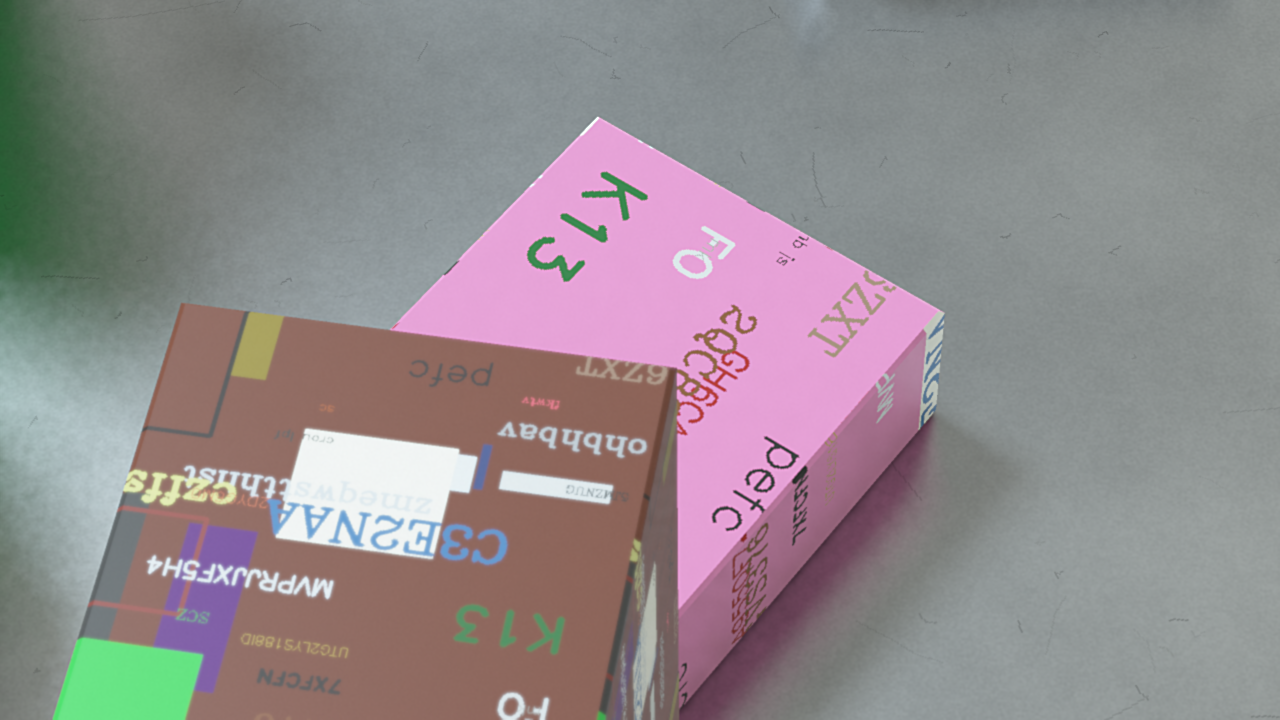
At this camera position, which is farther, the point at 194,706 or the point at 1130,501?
the point at 1130,501

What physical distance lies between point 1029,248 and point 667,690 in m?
0.195

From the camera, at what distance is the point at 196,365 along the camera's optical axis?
1.525ft

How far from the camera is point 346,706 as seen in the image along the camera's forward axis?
43.5 cm

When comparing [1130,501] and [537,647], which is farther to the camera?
[1130,501]

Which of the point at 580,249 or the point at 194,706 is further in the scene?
the point at 580,249

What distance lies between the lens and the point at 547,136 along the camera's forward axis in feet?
2.289

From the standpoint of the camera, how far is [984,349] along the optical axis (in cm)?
66.6

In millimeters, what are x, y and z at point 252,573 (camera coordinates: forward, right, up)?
(446, -47, -26)

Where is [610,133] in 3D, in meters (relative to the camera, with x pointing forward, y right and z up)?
(0.658, -0.005, 0.041)

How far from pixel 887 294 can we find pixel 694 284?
3.3 cm

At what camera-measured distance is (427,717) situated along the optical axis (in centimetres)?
43.4

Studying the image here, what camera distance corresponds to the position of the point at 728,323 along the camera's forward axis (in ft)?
2.076

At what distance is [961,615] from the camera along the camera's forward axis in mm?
633

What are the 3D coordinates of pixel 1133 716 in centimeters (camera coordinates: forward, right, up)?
(62.0, 8.3, -6.0)

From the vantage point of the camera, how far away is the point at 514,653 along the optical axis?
439mm

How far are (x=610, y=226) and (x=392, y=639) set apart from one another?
0.704 feet

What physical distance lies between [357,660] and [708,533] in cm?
17.5

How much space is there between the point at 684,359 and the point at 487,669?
0.196 metres

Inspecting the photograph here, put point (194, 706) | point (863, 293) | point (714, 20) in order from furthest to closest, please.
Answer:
point (714, 20) → point (863, 293) → point (194, 706)

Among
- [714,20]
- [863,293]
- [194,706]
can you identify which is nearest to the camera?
[194,706]

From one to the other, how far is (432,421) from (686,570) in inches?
5.90

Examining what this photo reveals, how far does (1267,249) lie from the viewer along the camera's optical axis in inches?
26.75
